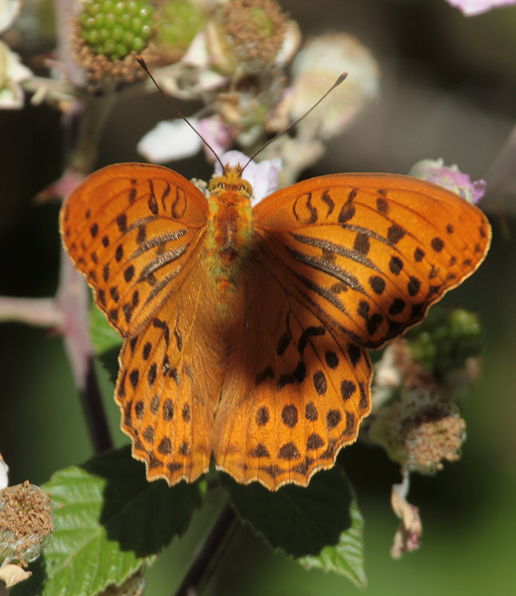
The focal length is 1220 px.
- the green unripe blackberry @ <446, 340> width estimate (cm): 1.0
- the butterfly width estimate (cm): 5.4
- the green leaf @ <307, 521> distance from viewpoint (cm): 18.7
